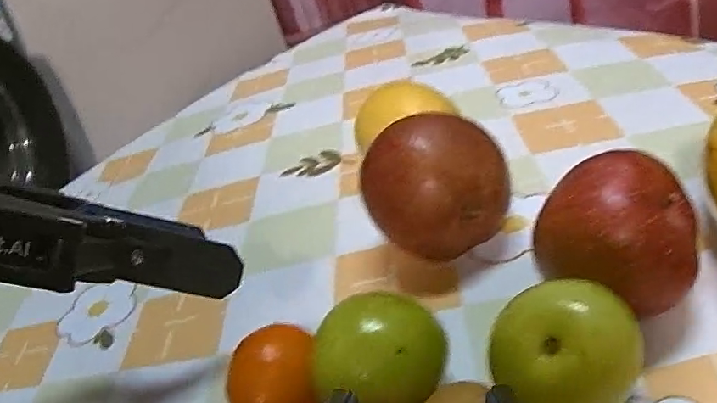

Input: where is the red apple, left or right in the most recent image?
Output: right
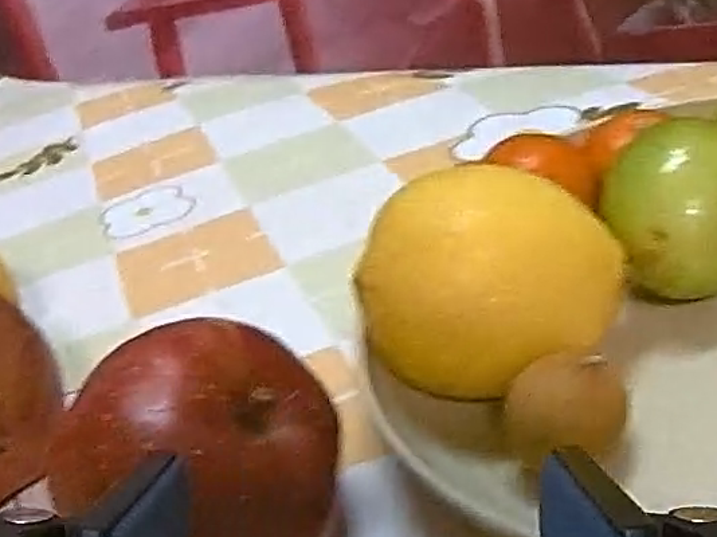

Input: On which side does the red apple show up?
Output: left
